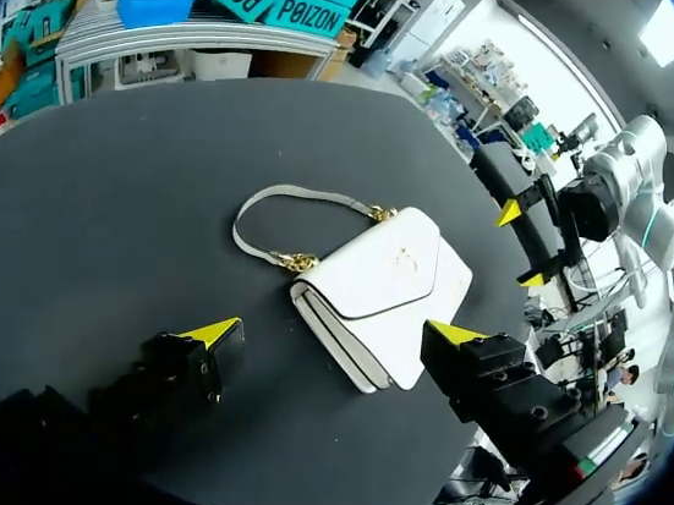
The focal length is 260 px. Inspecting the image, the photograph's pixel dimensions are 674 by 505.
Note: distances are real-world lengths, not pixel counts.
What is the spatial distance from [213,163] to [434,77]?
16.556ft

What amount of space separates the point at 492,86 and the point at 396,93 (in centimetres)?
231.6

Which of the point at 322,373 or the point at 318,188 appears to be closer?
the point at 322,373

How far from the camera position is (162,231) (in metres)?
0.20

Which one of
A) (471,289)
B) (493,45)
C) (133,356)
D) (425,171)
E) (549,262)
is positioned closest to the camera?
(133,356)

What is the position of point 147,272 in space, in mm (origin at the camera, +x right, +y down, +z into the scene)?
(-162, 20, 178)

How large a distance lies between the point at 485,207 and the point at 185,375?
0.72 m

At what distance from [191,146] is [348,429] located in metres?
0.35

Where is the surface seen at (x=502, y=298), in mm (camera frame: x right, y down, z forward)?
(337, 100, 447)

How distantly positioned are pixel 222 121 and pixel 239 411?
335 millimetres

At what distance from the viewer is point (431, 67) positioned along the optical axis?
378.5cm

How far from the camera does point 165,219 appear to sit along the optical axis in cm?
20.5

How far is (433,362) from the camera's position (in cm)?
9.6

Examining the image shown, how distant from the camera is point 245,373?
18.8 centimetres

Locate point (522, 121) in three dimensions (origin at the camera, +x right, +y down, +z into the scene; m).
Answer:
(3.368, -2.263, 3.306)

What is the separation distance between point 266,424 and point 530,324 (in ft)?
7.62

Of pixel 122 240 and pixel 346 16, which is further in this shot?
pixel 346 16

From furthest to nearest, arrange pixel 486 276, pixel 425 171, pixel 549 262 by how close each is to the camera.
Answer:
pixel 425 171, pixel 486 276, pixel 549 262

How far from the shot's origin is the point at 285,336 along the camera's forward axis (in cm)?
22.1

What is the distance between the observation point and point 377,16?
2.50 metres

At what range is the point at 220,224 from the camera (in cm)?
23.5

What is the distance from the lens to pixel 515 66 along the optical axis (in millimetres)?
3047

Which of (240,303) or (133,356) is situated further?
(240,303)
